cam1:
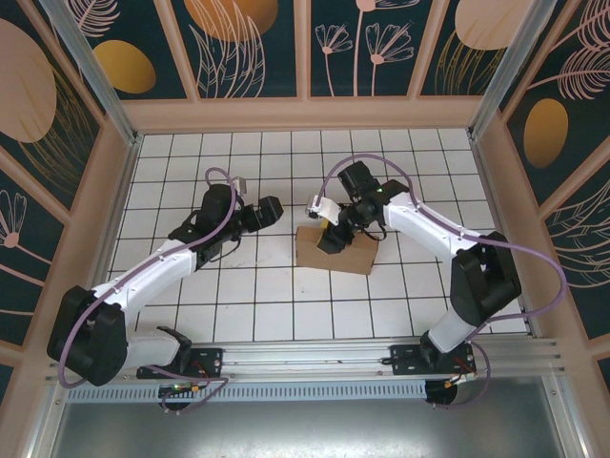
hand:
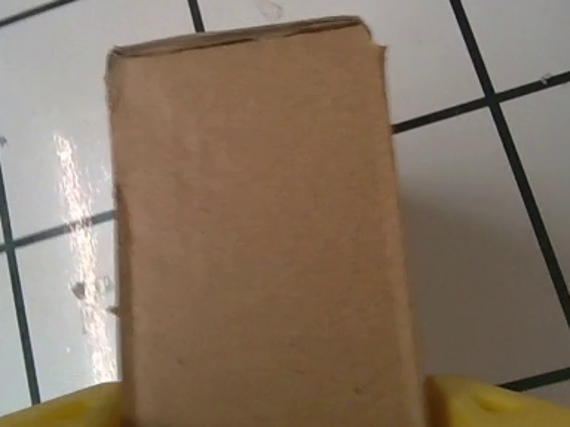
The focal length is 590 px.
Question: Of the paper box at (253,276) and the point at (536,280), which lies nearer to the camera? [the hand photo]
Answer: The paper box at (253,276)

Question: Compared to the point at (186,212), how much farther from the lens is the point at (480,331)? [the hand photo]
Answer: 12.8 centimeters

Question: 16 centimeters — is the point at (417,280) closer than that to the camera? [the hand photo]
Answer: No

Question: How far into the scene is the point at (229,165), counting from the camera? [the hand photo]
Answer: 8.2 centimeters

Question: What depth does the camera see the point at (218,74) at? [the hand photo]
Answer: 8.3 centimeters

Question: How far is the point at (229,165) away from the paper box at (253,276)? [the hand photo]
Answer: 1.6 centimeters

